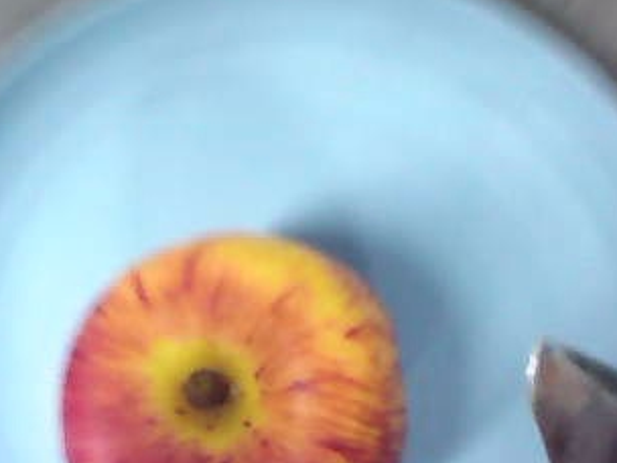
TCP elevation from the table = 98 millimetres
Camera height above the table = 233 millimetres
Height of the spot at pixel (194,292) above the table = 68 millimetres
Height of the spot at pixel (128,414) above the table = 68 millimetres
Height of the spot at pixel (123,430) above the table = 68 millimetres
